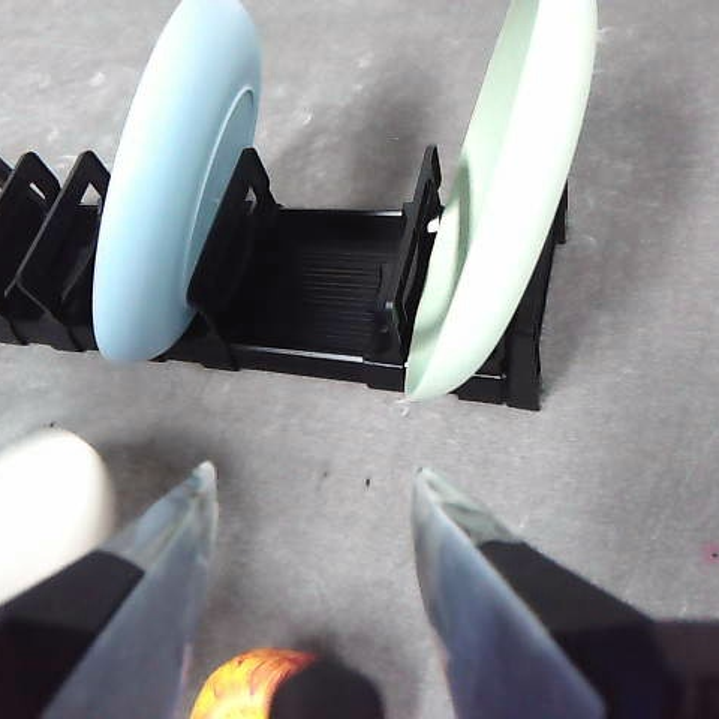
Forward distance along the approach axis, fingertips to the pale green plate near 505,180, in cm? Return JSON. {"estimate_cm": 9.8}
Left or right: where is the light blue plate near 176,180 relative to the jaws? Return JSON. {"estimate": "left"}
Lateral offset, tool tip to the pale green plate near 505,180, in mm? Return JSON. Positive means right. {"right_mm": 59}
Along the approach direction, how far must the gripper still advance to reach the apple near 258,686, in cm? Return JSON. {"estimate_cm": 8.7}
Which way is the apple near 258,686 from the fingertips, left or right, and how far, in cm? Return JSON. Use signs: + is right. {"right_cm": -2.2}
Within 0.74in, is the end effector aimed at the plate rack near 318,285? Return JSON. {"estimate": false}
